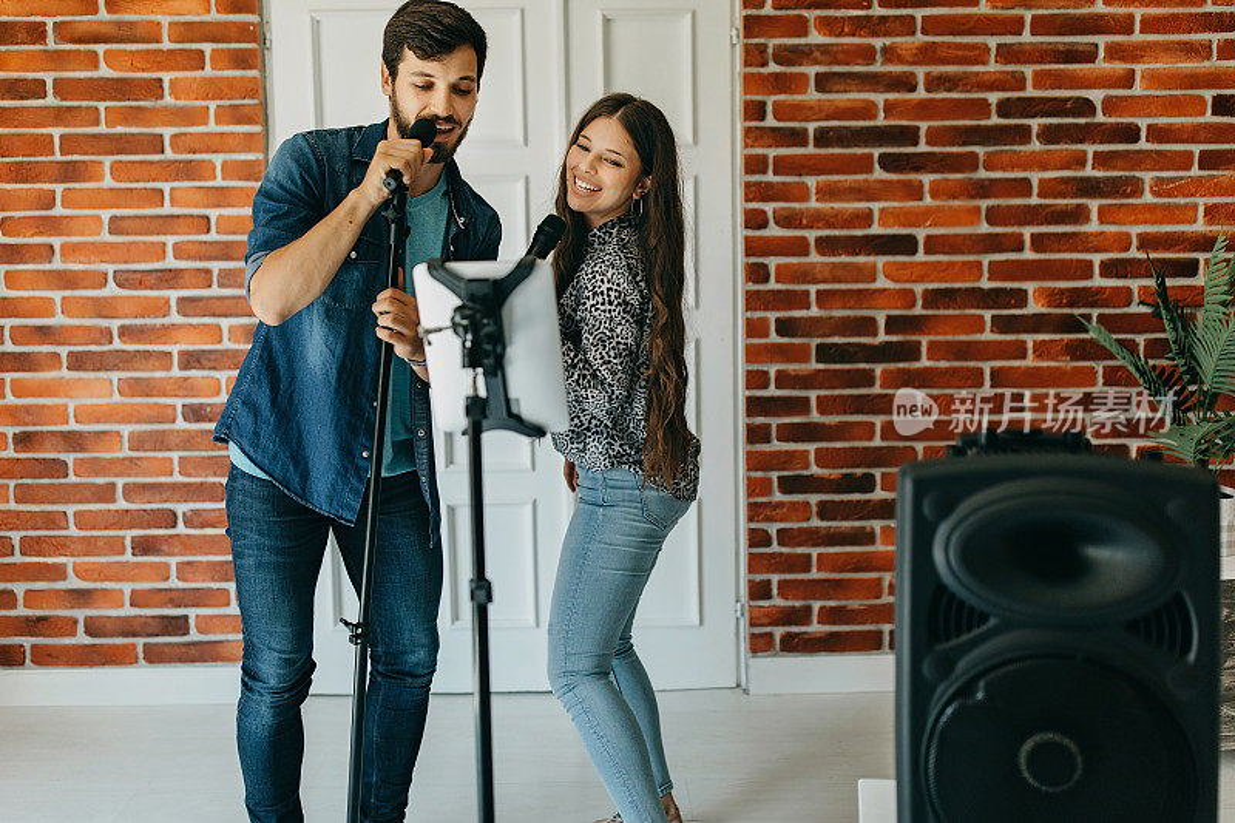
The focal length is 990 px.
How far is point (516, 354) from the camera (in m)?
1.274
